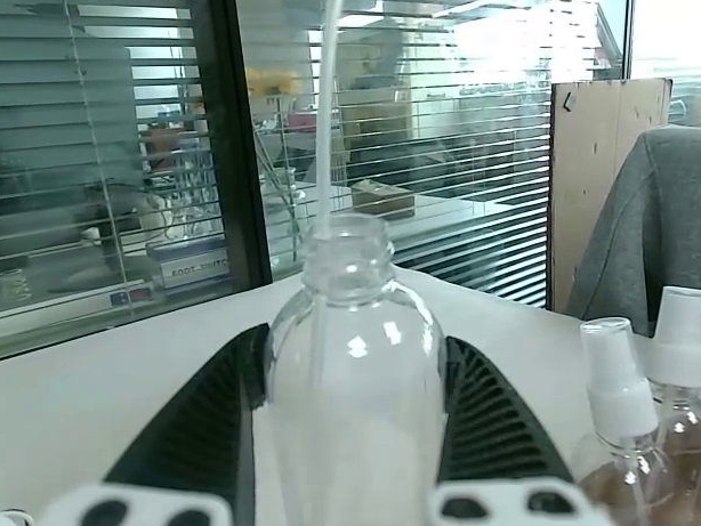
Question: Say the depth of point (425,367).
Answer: approximately 12.3 centimeters

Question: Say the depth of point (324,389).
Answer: approximately 11.8 centimeters

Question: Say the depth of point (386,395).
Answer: approximately 11.9 centimeters

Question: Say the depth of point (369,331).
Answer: approximately 11.8 centimeters

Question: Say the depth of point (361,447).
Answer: approximately 12.2 centimeters

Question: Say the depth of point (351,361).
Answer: approximately 11.7 centimeters

